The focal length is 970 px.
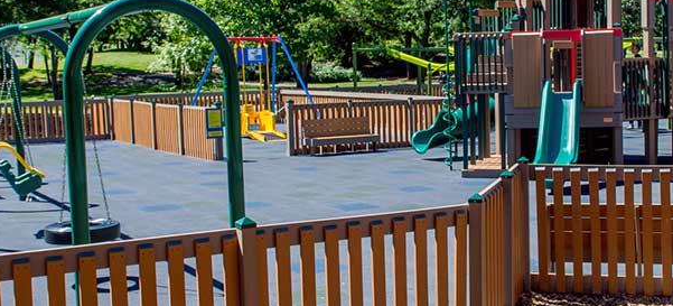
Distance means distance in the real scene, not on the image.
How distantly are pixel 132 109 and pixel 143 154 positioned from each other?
9.25 feet

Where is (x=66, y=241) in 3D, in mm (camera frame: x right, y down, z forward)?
(-3032, 994, 11513)

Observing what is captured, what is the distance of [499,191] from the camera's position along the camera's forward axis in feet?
22.5

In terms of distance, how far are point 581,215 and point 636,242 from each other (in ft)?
1.64

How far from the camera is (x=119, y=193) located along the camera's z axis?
16.0m

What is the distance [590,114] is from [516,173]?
8.29 m

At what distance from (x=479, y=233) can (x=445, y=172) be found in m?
11.2

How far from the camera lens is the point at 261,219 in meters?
12.8

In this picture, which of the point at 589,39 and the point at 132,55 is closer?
the point at 589,39

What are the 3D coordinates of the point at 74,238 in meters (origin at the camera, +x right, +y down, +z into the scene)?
(-2.08, 0.68, 8.13)

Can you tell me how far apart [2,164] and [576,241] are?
354 inches

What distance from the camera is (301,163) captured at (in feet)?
63.2

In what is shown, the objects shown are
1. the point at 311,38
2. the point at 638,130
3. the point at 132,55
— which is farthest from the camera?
the point at 132,55

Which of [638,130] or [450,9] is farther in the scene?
[450,9]

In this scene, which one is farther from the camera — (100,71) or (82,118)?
(100,71)

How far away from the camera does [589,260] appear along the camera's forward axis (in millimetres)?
7969

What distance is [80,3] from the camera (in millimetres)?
44980

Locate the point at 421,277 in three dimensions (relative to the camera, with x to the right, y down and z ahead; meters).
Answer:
(0.52, 0.75, 5.92)

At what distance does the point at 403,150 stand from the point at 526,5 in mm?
4661

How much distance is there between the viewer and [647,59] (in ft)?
52.7

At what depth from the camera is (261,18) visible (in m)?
38.0

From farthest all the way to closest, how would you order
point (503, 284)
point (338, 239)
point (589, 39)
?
point (589, 39), point (503, 284), point (338, 239)

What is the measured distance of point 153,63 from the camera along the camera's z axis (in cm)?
4836
